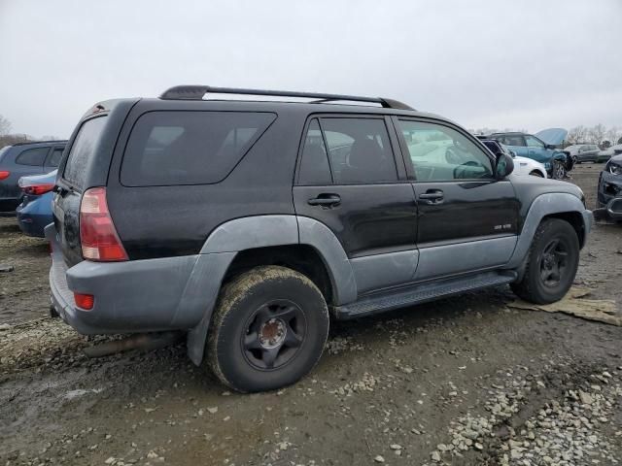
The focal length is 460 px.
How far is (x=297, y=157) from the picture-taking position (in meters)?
2.94

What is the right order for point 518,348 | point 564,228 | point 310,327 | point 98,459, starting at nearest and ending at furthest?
point 98,459 → point 310,327 → point 518,348 → point 564,228

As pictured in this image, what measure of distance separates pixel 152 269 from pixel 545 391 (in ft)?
8.17

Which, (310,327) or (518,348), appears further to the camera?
(518,348)

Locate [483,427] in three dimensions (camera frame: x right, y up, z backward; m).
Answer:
(0.95, -1.07, -2.54)

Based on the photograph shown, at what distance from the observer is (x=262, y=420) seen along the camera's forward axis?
8.52 ft

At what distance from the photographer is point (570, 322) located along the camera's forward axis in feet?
13.0

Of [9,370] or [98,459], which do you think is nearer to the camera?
[98,459]

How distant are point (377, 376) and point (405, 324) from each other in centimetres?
93

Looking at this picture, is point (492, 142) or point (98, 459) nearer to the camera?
point (98, 459)

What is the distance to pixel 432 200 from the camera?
136 inches

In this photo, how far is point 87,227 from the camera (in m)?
2.39

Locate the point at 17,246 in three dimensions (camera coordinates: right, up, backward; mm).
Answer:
(-4682, -209, -7352)

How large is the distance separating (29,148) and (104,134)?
702 cm

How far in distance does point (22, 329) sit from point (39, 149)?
5.50 meters

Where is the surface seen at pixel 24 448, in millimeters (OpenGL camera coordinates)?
(-1480, -1113, -2387)

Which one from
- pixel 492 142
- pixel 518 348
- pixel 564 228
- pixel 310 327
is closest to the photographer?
pixel 310 327

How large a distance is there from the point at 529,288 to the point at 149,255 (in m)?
3.39

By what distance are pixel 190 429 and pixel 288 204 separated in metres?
1.39

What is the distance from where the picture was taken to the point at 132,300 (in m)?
2.42

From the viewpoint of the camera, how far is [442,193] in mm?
3498

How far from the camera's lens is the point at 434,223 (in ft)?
11.4

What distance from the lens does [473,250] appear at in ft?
12.2
